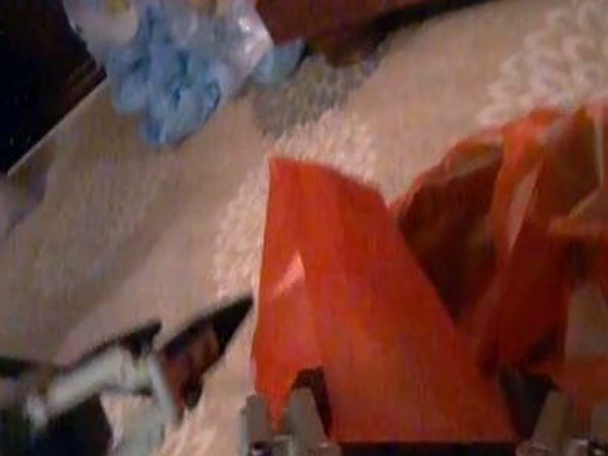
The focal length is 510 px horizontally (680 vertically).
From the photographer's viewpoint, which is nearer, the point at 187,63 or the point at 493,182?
the point at 493,182

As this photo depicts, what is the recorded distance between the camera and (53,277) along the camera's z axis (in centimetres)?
126.3

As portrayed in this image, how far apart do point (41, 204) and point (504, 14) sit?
52.49 inches

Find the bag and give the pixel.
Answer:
(585, 256)

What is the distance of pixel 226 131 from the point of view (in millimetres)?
1175

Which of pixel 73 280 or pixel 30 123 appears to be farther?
pixel 30 123

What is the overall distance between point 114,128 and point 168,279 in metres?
0.727

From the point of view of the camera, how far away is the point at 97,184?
4.665ft

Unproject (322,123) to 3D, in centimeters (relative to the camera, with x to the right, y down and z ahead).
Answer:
(3.9, -14.9, 96.5)

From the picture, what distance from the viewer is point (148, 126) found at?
1289mm

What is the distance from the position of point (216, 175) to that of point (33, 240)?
63.9 centimetres

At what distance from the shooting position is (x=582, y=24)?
695mm

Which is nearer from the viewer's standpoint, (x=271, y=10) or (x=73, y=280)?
(x=271, y=10)

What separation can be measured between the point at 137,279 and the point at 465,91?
67.4 cm

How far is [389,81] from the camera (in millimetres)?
911

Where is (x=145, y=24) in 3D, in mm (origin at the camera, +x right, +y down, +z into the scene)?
(-351, -346, 1206)

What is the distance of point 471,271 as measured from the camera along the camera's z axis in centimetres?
32.5

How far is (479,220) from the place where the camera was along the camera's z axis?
12.38 inches
